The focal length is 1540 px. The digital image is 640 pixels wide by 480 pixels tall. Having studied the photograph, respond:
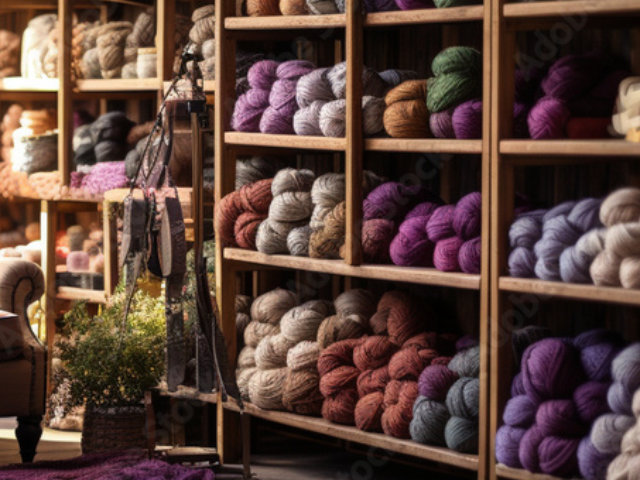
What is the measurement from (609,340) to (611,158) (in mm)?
578

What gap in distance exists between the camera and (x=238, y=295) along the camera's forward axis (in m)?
5.59

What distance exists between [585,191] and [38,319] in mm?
2538

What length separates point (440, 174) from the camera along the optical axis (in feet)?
17.1

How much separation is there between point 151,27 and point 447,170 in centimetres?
146

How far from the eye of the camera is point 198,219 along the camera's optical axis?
5.30 m

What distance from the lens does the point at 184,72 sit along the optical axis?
16.4ft

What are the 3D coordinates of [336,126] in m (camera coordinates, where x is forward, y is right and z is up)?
(4.90, 0.05, 0.36)

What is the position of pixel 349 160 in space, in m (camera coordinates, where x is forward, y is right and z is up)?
(4.80, 0.09, 0.25)

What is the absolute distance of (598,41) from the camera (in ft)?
15.3

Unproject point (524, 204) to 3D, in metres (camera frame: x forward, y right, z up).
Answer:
(4.67, 0.61, 0.11)

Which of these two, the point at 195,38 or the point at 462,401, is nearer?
the point at 462,401

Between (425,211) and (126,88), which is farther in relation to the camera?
(126,88)

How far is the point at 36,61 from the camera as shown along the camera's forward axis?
6.33m

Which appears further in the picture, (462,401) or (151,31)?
(151,31)

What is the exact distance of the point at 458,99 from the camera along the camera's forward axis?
4585 millimetres

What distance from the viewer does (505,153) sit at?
440 cm

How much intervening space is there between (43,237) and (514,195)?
7.96 feet

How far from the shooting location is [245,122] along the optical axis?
5.24m

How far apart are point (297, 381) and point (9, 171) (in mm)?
2020

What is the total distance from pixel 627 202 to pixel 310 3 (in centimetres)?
137
